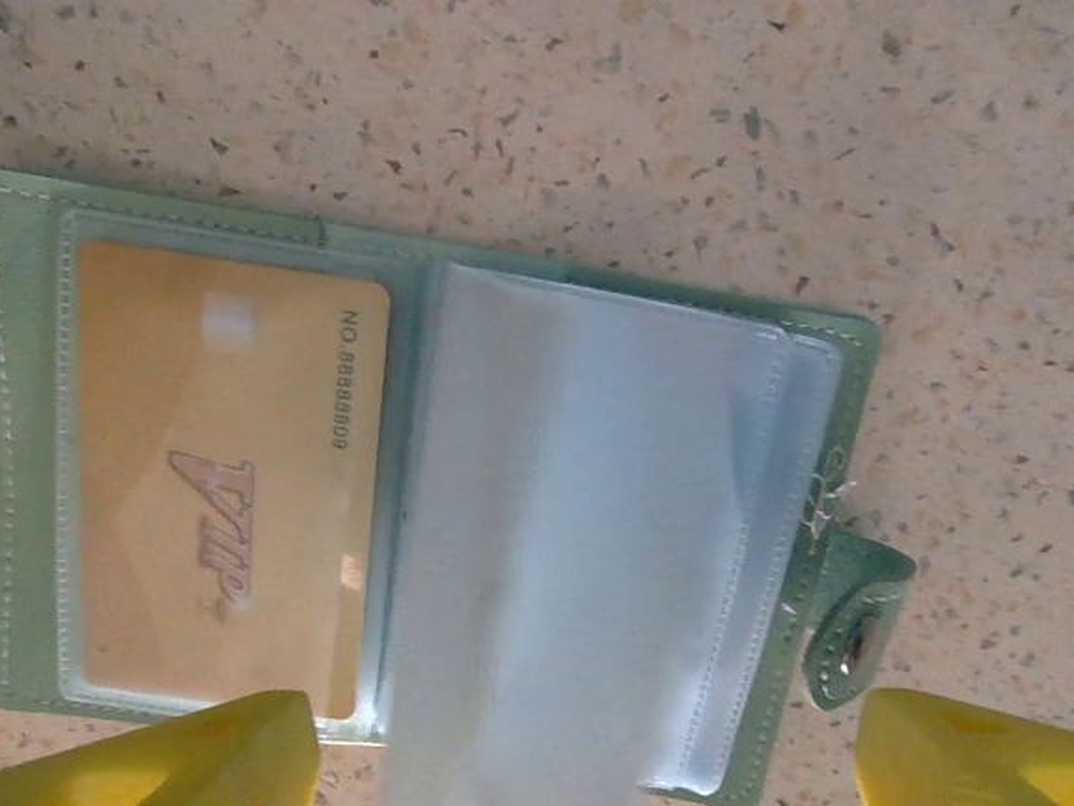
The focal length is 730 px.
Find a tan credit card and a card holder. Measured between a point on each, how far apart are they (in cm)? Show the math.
Tan credit card: pixel (230, 377), depth: about 13.7 cm
Card holder: pixel (839, 588), depth: about 14.6 cm
Difference across the image: about 12.5 cm
Depth difference = 14.6 - 13.7 = 0.9 cm
Straight-line distance = sqrt(difference across the image^2 + depth difference^2) = sqrt(12.5^2 + 0.9^2) = 12.5 cm
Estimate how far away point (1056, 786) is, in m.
0.070
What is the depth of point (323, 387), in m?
0.138
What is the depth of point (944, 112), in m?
0.127
